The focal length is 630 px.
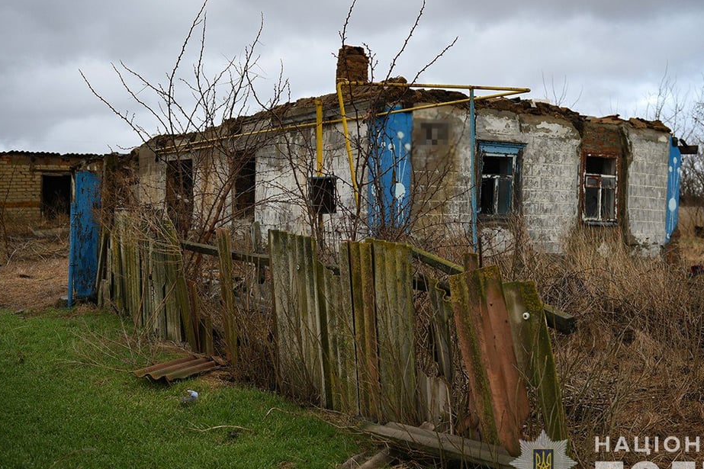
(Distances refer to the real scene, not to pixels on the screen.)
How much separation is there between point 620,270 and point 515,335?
4.22 m

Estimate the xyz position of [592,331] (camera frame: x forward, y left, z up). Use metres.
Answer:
(5.67, -2.18, -0.88)

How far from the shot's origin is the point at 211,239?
6780 mm

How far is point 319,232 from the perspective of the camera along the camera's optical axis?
16.3 feet

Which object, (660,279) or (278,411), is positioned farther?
(660,279)

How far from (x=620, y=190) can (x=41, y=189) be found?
60.4 ft

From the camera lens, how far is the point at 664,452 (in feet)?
11.6

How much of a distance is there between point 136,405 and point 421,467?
2.18 metres

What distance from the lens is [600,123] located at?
1199cm

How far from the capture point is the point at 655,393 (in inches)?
173

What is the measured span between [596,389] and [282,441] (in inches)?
74.5

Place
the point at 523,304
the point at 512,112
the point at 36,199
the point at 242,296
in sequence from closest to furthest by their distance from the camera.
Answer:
the point at 523,304
the point at 242,296
the point at 512,112
the point at 36,199

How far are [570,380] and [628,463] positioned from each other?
0.59 m

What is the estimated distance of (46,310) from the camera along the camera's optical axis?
784 centimetres

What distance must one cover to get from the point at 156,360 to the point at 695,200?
77.3 feet

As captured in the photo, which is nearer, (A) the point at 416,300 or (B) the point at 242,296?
(A) the point at 416,300

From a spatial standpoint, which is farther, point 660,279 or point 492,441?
point 660,279

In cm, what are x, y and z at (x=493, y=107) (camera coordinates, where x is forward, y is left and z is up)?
(1065, -242, 218)

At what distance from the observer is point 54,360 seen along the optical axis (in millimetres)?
5551

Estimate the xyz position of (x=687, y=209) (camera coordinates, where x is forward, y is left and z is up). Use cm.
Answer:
(2439, -1323, 99)

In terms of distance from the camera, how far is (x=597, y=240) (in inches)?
439

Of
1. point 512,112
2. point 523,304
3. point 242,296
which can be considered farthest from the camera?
point 512,112

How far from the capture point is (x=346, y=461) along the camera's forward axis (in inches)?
134
